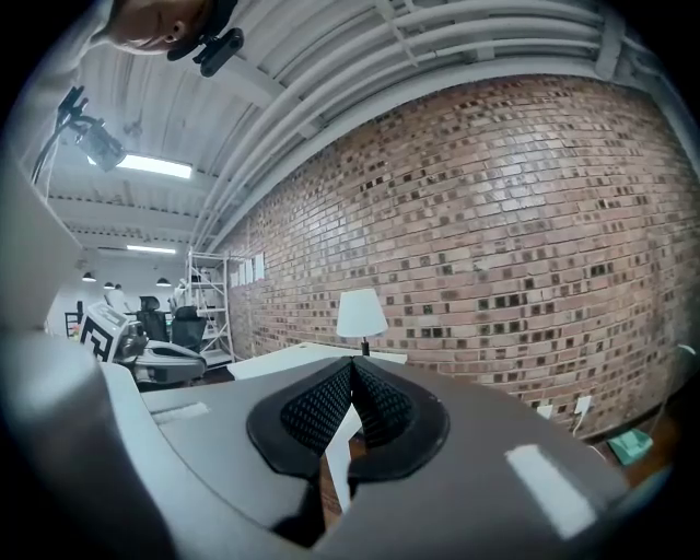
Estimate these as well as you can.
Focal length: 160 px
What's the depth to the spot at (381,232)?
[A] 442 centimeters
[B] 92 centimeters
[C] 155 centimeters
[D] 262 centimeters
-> [B]
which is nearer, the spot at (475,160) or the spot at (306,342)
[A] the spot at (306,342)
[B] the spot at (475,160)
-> [B]
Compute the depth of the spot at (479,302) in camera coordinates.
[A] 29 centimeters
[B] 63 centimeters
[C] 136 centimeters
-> [B]
